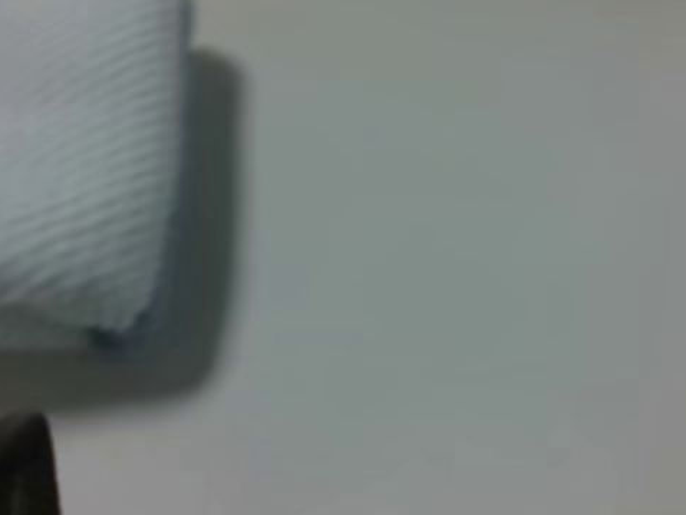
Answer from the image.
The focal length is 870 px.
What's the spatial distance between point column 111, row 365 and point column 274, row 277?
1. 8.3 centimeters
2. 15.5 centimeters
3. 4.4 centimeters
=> 1
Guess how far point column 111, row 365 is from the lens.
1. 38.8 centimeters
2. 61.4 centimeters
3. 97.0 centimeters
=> 1
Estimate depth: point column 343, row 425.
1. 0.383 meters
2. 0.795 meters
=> 1
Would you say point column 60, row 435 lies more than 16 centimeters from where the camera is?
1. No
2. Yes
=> 2
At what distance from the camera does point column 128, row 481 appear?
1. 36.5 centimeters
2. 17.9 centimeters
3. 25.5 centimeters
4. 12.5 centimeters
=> 1
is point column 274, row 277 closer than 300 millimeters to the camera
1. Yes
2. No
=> 2
